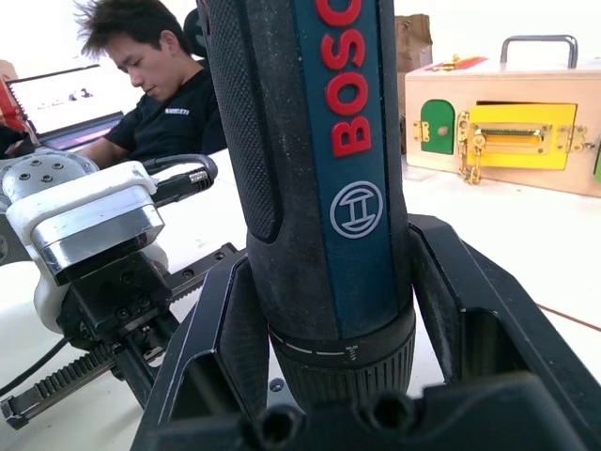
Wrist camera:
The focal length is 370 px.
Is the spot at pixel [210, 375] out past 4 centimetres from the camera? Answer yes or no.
Yes.
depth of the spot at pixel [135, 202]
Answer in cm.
About 12.8 centimetres.
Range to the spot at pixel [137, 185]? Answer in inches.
About 5.1 inches.
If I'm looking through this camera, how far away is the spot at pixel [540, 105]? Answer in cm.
About 35.8 centimetres.
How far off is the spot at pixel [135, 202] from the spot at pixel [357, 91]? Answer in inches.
About 3.7 inches.
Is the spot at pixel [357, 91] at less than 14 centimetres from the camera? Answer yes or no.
Yes.
